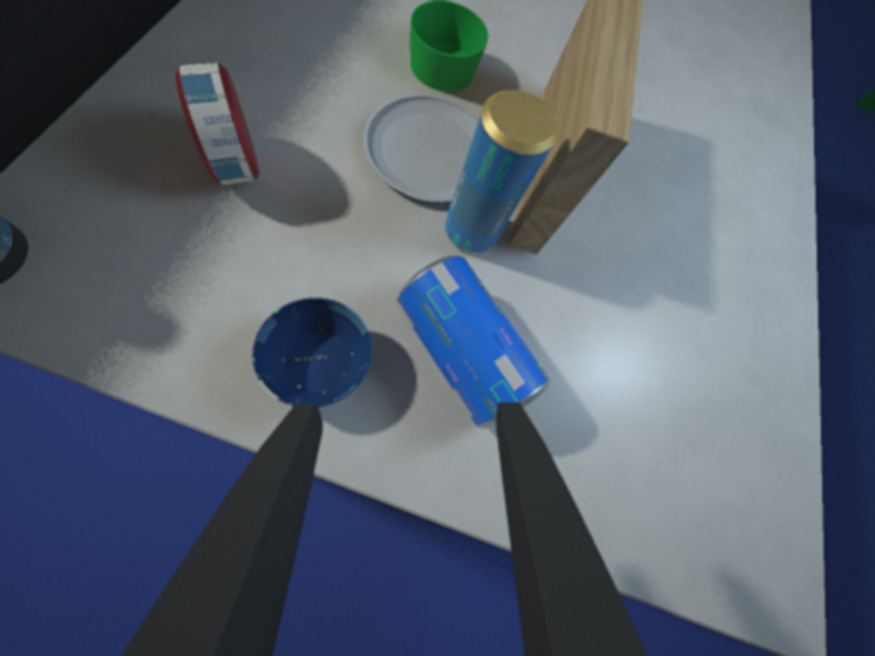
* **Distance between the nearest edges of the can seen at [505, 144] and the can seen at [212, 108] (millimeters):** 163
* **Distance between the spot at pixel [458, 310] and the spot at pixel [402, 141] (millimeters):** 220
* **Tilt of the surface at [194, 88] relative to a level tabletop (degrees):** 9
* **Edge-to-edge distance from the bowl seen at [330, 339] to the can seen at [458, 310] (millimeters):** 31
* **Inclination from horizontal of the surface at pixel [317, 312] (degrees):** 65
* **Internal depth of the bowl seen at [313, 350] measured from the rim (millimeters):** 31
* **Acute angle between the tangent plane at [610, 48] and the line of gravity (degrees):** 90
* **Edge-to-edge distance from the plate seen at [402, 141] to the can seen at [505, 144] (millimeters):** 4
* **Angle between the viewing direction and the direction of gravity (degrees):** 22
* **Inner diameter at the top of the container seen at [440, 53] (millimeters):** 79
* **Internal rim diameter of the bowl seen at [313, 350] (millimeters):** 79
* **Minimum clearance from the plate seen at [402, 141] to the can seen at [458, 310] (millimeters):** 80
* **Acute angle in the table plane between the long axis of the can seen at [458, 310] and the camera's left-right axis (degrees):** 57
